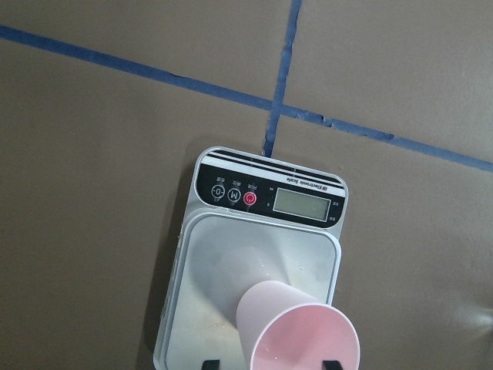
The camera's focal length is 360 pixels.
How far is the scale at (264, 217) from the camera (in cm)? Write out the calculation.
Physical span ≈ 14.8 cm
Edge pixels: (175, 255), (333, 290)
Span in pixels = sqrt((333 - 175)^2 + (290 - 255)^2) = 162 px
Depth = focal length * physical span / span in pixels = 360 * 14.8 / 162 = 32.9 cm
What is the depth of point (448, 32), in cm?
38.2
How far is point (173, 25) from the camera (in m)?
0.31
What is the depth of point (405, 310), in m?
0.39
